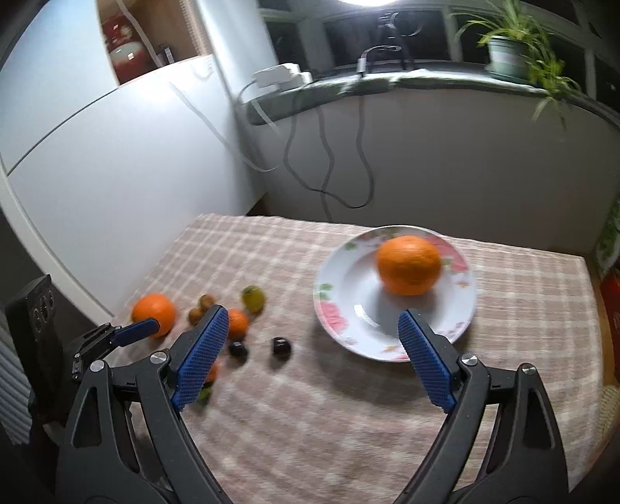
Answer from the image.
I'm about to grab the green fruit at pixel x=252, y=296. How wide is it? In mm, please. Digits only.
31
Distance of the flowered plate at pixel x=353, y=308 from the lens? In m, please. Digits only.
0.259
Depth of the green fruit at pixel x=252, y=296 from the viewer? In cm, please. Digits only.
28.9
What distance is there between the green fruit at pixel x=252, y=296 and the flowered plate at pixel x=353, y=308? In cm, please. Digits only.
12.5
